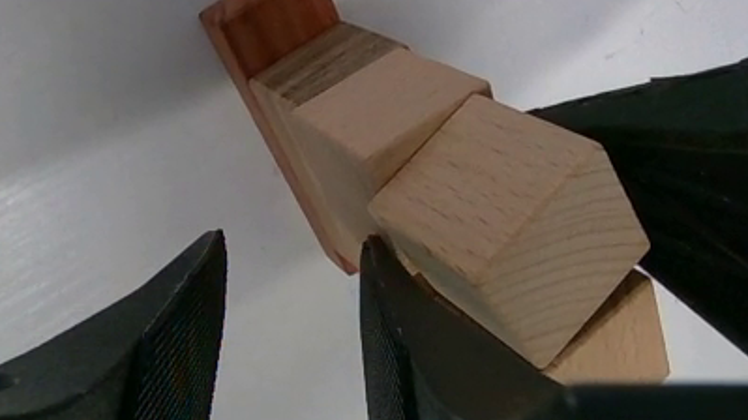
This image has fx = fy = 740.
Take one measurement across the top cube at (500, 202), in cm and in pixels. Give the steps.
Physical size: about 4.0 cm
Edges: (428, 141), (608, 295)
Size in pixels = sqrt((608 - 428)^2 + (295 - 141)^2) = 237 px
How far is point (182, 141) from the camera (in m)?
0.193
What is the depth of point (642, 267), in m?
0.141
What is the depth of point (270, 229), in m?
0.216
